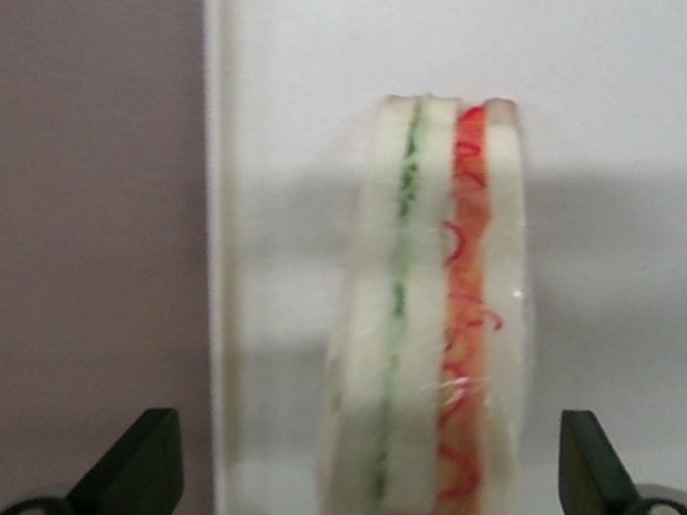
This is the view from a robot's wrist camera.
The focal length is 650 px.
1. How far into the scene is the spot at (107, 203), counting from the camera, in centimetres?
Somewhere near 25.2 centimetres.
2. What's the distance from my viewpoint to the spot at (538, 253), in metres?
Roughly 0.241 metres from the viewpoint.
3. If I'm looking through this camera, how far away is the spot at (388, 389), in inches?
Approximately 6.3 inches.
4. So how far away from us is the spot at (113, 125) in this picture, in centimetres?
The camera is 24.3 centimetres from the spot at (113, 125).
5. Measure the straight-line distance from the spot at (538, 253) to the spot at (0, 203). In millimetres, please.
Best guess: 202 millimetres.
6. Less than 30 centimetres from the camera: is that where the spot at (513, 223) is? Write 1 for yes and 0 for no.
1
